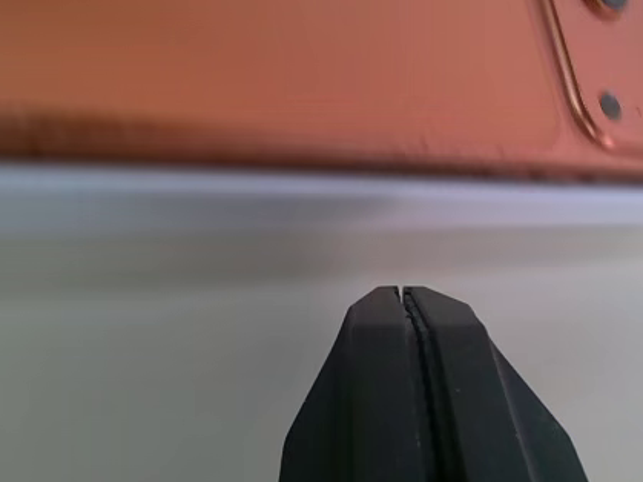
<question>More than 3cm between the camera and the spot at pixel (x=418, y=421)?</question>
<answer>yep</answer>
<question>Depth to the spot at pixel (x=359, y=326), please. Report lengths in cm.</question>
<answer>7.7</answer>
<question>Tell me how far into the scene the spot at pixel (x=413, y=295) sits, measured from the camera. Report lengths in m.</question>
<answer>0.088</answer>
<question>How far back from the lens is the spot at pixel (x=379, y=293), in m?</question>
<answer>0.088</answer>
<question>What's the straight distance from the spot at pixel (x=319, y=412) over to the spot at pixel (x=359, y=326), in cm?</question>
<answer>1.3</answer>
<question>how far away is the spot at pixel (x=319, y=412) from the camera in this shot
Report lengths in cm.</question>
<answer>6.8</answer>
